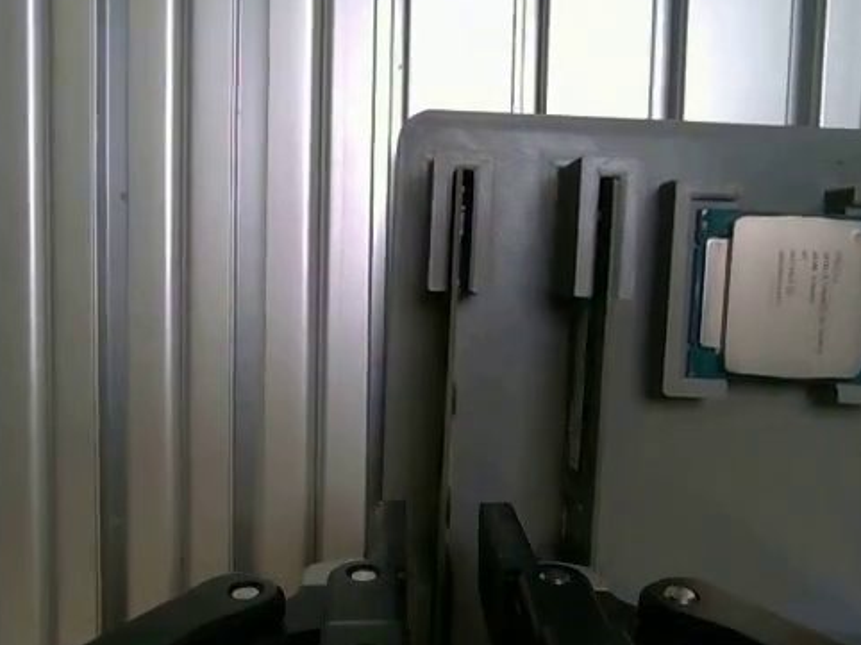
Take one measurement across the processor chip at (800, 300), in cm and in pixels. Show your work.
Real size ≈ 4.2 cm
Edge pixels: (795, 377), (806, 216)
Size in the image = √((806 - 795)² + (377 - 216)²) = 161 px
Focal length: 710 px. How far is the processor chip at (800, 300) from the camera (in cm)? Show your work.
Depth = focal length × real size / size in the image = 710 × 4.2 / 161 = 18.5 cm
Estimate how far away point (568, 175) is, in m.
0.187
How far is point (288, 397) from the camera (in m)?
0.210
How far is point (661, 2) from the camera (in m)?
0.203
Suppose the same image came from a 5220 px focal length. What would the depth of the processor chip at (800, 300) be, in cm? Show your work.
Depth = focal length × real size / size in the image = 5220 × 4.2 / 161 = 136.2 cm
